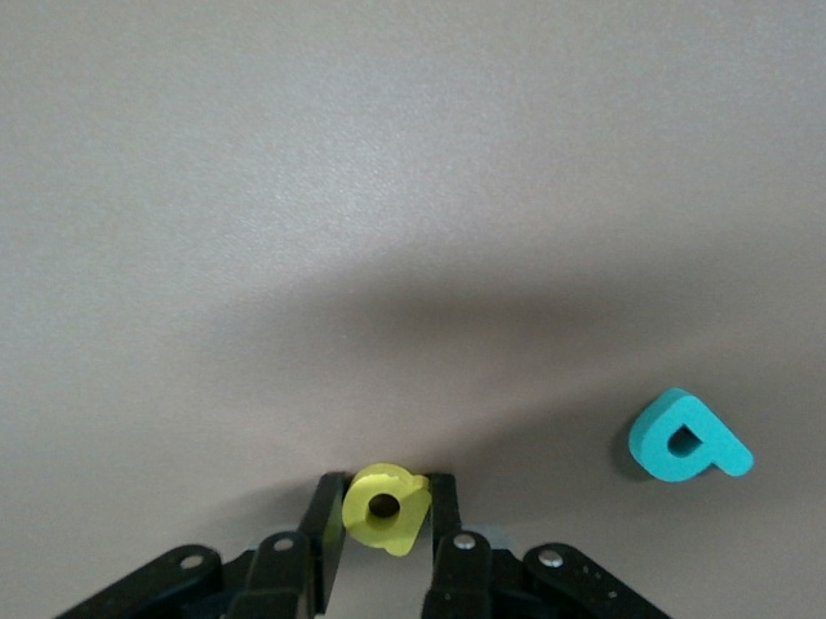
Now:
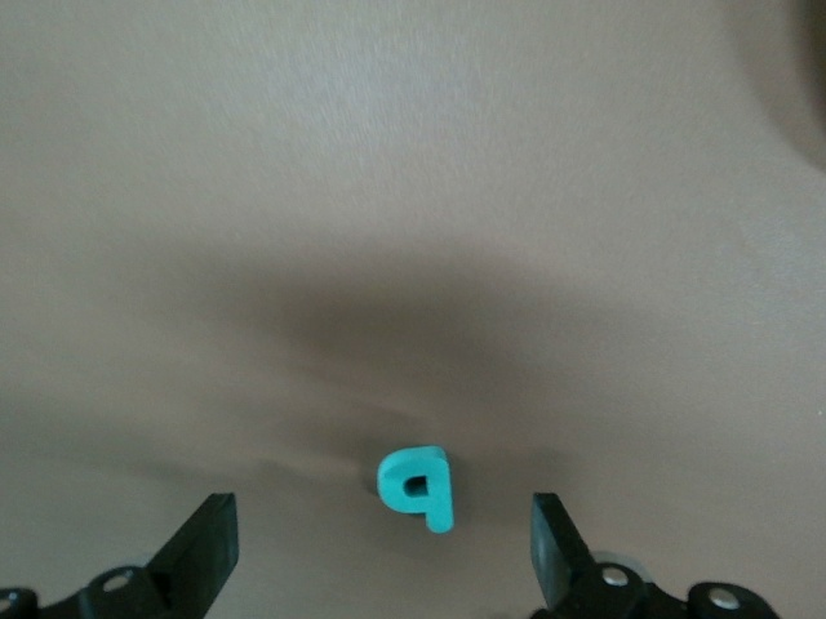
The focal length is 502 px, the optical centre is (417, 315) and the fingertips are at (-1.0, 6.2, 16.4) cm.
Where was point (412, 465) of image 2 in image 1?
[663, 421]
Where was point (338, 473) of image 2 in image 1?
[587, 477]
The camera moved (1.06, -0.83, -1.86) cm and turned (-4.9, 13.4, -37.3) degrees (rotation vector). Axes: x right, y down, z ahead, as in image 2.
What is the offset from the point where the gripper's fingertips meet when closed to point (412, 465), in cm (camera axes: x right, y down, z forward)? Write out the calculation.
Match in image 1: (663, 421)
Lens distortion: small
Without the rotation = (663, 421) rotated by (4.9, -13.4, 37.3) degrees = (445, 455)
Shift in x = 445 − 412 = 33 px
Pixels from centre = 445 − 417 = 28 px
Depth = (focal length × move right − pixels from centre × move ahead) / shift = (502 × 1.06 − 28 × (-1.86)) / 33 = (532.12 − (-52.08)) / 33 = 584.2 / 33 = 17.7 cm
Right of the camera = (x − centre x) × depth / focal length = (412 − 417) × 17.7 / 502 = -0.2 cm
Down from the camera = (y − centre y) × depth / focal length = (465 − 315) × 17.7 / 502 = 5.3 cm
Offset = (right, down, depth) − fingertips = (-0.2, 5.3, 17.7) − (-1.0, 6.2, 16.4) = (0.8, -0.9, 1.3) cm
Between the fingers? maybe
